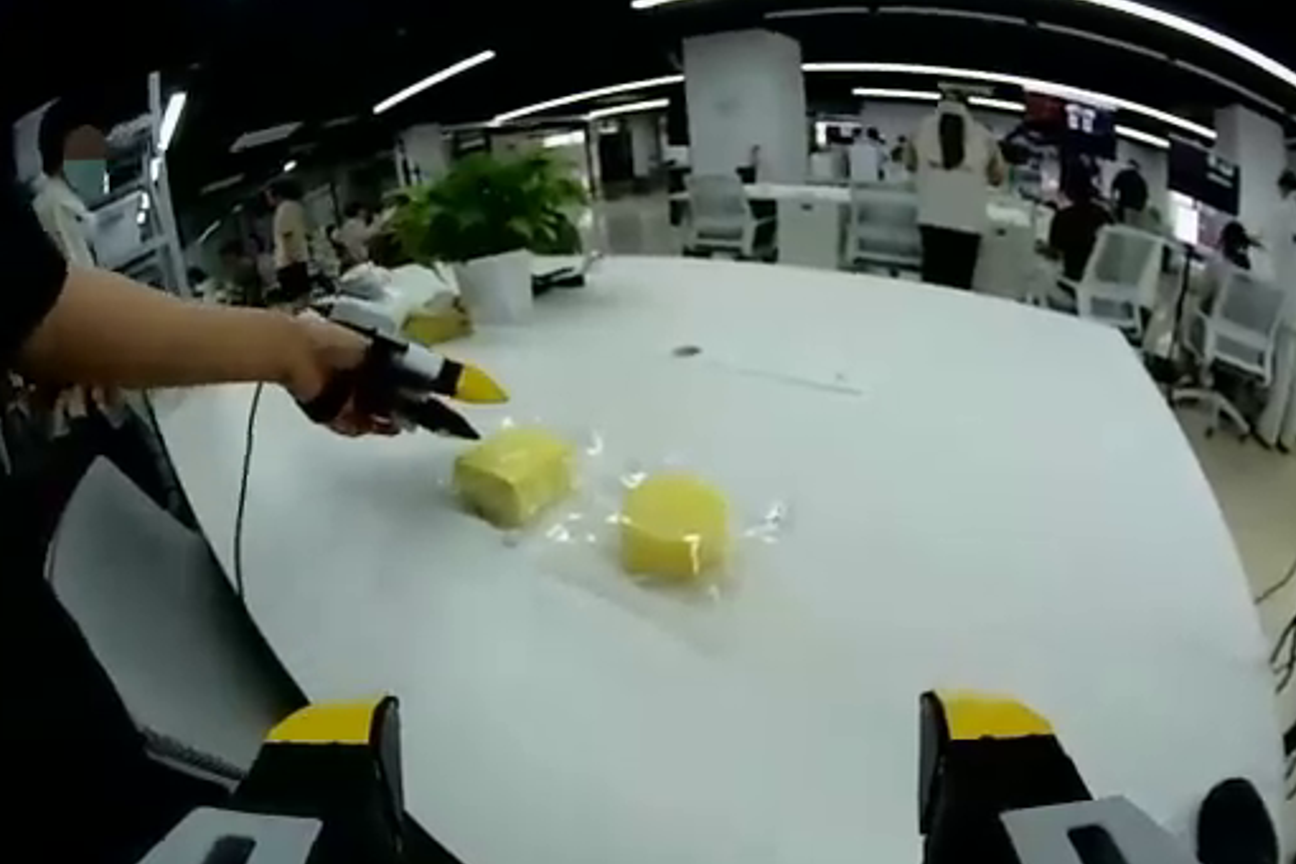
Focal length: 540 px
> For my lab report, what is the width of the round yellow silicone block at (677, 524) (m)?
0.074 metres
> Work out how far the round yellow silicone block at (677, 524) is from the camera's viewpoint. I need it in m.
0.349 metres
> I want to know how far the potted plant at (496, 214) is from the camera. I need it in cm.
81.9 centimetres
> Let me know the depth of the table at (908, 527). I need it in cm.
37.5 centimetres
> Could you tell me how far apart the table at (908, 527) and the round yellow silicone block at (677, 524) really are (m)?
0.179 metres
